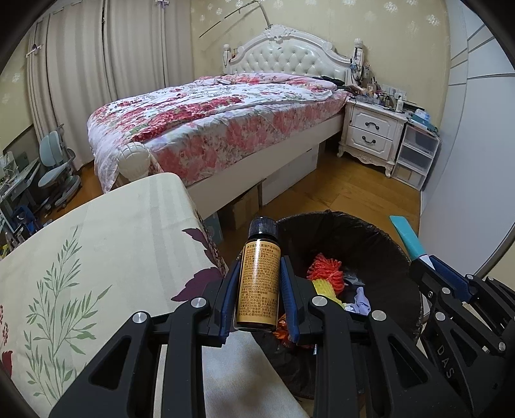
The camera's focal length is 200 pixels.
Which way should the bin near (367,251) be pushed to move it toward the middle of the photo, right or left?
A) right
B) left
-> B
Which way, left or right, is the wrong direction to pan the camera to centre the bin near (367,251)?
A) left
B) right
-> A
